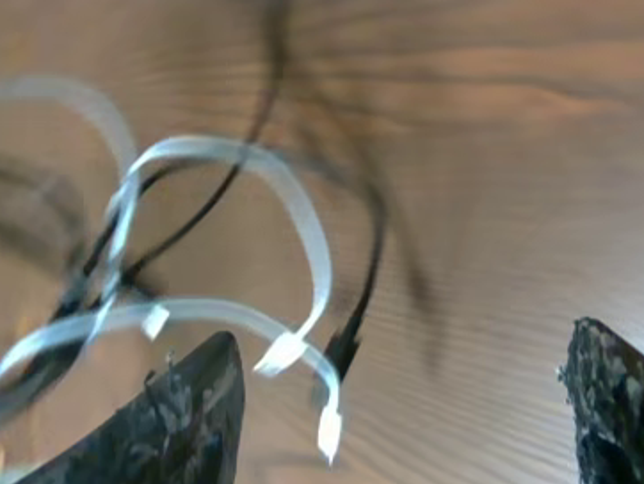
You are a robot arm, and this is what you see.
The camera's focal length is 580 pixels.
Input: Along the line the hand is pointing, how far ahead of the fingertips does the black lead at x=369, y=274 lie, in cm? A rough figure will do. Reply in plain English.
Output: I'd say 18 cm.
Input: For the next grasp on the black lead at x=369, y=274, shift left or shift right? Reply in plain English.
Output: Left!
